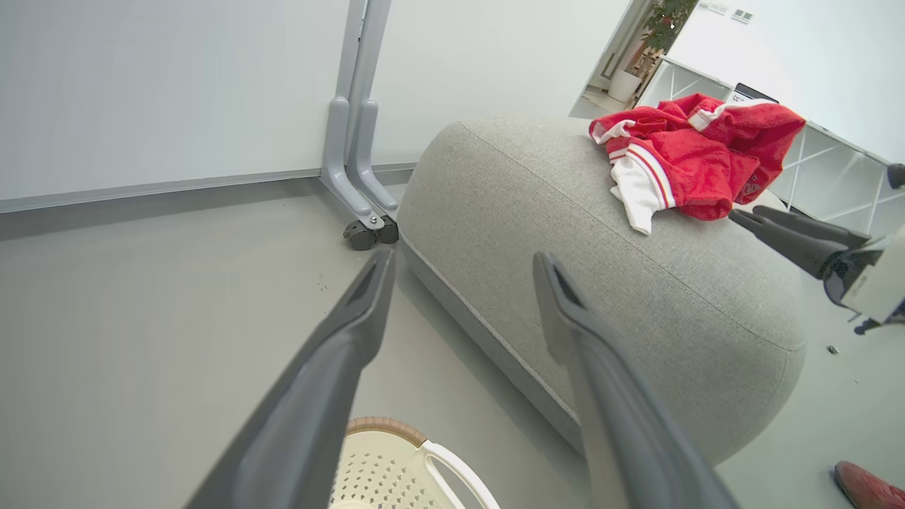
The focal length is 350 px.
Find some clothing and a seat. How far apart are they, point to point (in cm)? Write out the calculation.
Clothing: at (692, 158), depth: about 39.6 cm
Seat: at (600, 283), depth: about 38.2 cm
Offset in the image plane: about 18.4 cm
Depth offset = 39.6 - 38.2 = 1.4 cm
Distance = sqrt(offset in the image plane^2 + depth offset^2) = sqrt(18.4^2 + 1.4^2) = 18.5 cm
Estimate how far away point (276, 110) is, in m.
0.60
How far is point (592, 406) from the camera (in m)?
0.06
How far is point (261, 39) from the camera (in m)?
0.52
